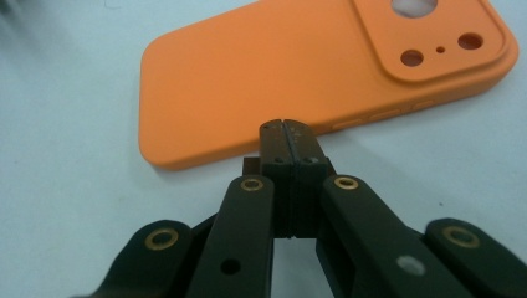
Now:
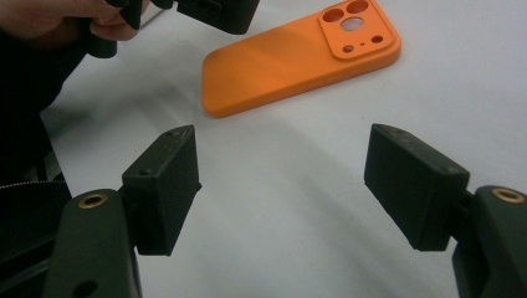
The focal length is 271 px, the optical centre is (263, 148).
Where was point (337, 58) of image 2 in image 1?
[392, 78]
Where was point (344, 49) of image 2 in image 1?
[405, 57]
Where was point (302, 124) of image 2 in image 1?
hidden
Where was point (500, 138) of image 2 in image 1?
out of view
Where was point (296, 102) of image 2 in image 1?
hidden
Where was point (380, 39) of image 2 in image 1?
[478, 41]
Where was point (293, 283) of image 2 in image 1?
out of view
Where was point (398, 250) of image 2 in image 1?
out of view
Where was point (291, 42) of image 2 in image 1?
[299, 33]
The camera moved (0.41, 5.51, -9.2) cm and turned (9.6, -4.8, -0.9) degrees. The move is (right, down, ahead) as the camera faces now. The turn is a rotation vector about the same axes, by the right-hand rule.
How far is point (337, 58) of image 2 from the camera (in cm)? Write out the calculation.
Match in image 1: (392, 78)
Lens distortion: small
Without the rotation = (392, 78) rotated by (-9.6, 4.8, 0.9) degrees = (418, 125)
Disparity in x = 418 - 337 = 81 px
Pixels from centre = 418 - 263 = 155 px
Depth = (focal length · move right - pixels from centre · move ahead) / disparity = (271 · 0.41 - 155 · (-9.2)) / 81 = (111.11 - (-1426)) / 81 = 1537.11 / 81 = 19.0 cm
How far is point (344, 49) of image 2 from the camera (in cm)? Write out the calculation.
Match in image 1: (405, 57)
Lens distortion: small
Without the rotation = (405, 57) rotated by (-9.6, 4.8, 0.9) degrees = (430, 105)
Disparity in x = 430 - 344 = 86 px
Pixels from centre = 430 - 263 = 167 px
Depth = (focal length · move right - pixels from centre · move ahead) / disparity = (271 · 0.41 - 167 · (-9.2)) / 86 = (111.11 - (-1536.4)) / 86 = 1647.51 / 86 = 19.2 cm
